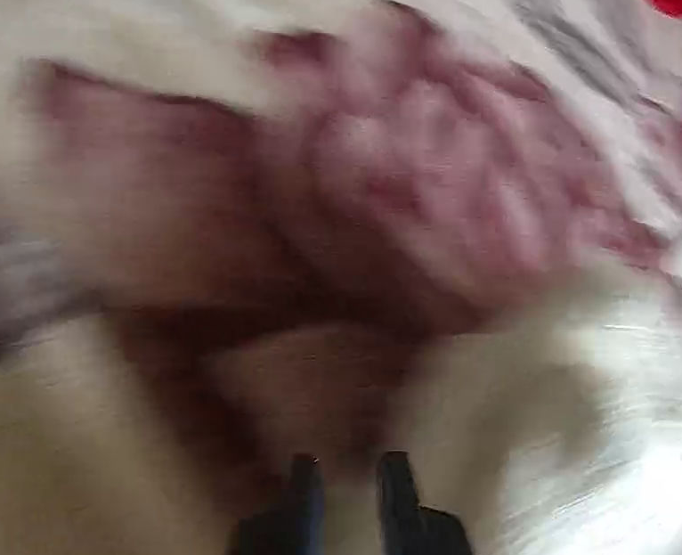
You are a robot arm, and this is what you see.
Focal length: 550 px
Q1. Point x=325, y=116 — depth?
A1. approximately 0.283 m

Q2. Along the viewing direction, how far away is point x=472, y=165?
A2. approximately 0.325 m

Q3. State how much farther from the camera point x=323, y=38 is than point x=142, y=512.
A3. approximately 0.124 m

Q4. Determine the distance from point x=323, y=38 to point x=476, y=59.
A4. approximately 0.128 m

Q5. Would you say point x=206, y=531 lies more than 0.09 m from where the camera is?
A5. yes

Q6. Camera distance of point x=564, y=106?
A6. approximately 0.412 m

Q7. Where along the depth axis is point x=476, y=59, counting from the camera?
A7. approximately 0.369 m

